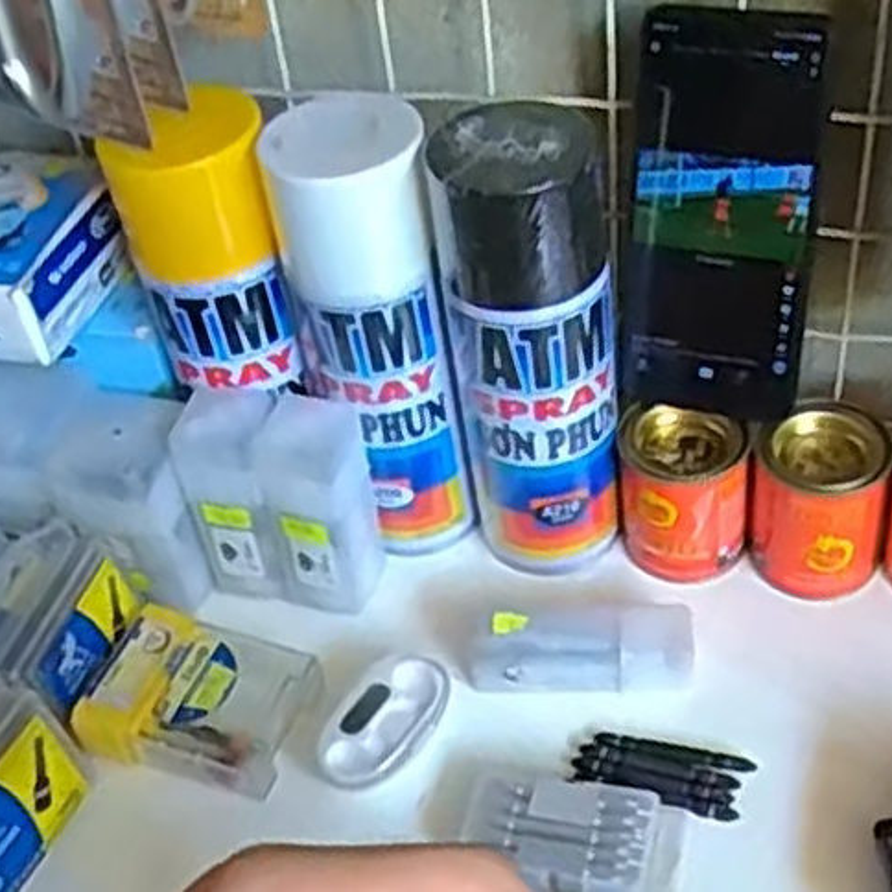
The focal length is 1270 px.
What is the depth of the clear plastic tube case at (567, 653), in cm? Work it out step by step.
Endpoints: (467, 650), (694, 650)
Real size ≈ 9.3 cm
Size in the image = 694 - 467 = 227 px
Distance from the camera = focal length · real size / size in the image = 1270 · 9.3 / 227 = 52.0 cm
